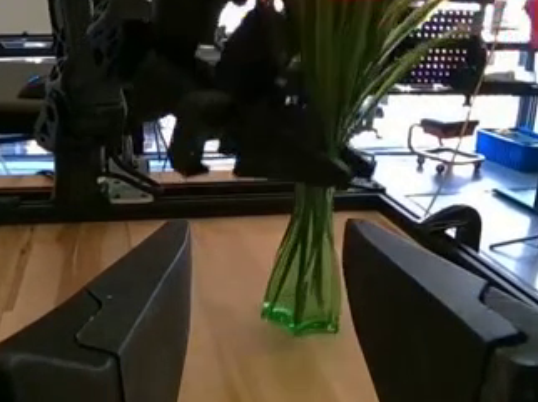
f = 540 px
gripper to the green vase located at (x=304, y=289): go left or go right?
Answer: Right.
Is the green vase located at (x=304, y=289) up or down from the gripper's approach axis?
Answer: Down.
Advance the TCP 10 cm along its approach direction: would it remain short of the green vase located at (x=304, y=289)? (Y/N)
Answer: Y.
